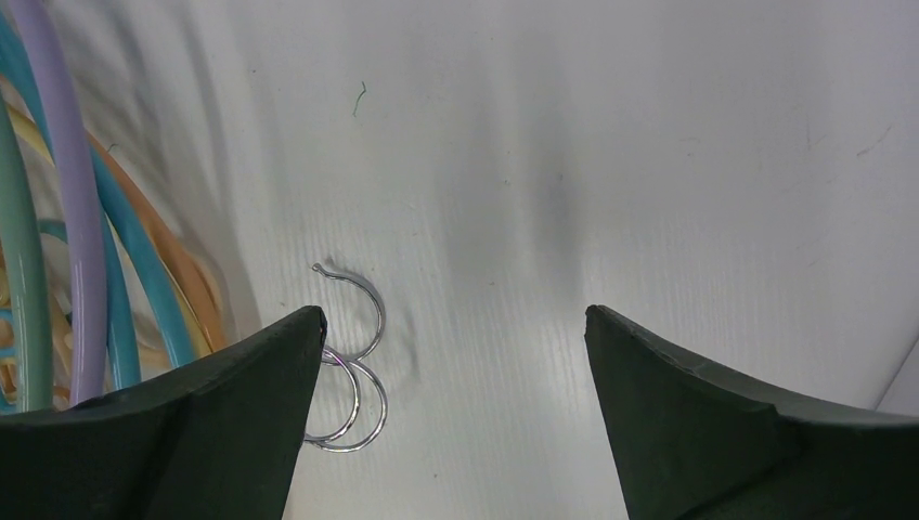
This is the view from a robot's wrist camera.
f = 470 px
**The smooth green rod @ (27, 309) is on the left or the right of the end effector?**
left

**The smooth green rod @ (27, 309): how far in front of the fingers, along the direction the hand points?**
1.9 centimetres

